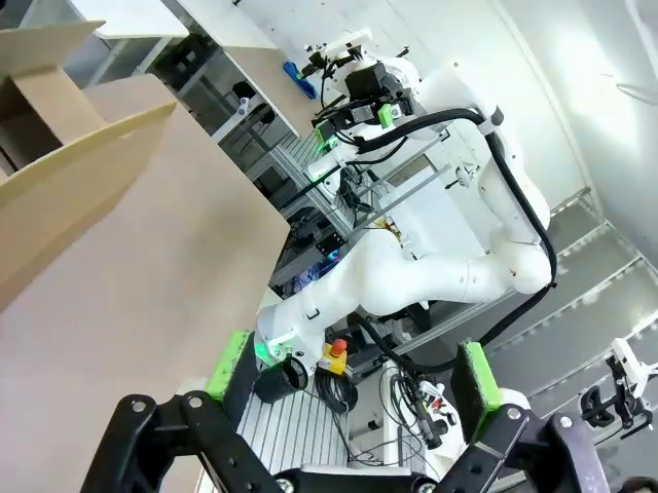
Camera-wise, the spot at (377, 434) or the spot at (116, 339), which is closer?
the spot at (116, 339)
What distance separates the spot at (565, 81) from the camera, in centimeters?
roughly 234.0 cm
Depth reading at the spot at (185, 215), in centimeters?
roughly 70.5 cm
the spot at (144, 237) further from lens than the spot at (74, 415)
Answer yes or no.
yes
Can you tell how far the spot at (421, 202) is from the camera, in centimeters?
roughly 192.7 cm
